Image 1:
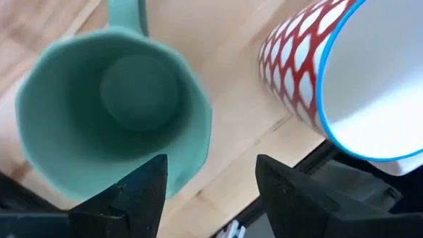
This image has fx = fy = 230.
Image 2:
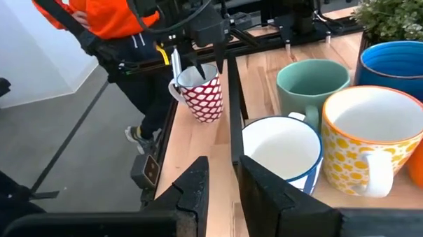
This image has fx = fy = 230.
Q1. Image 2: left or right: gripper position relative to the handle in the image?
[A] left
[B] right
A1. A

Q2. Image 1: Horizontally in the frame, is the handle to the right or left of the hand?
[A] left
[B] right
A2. A

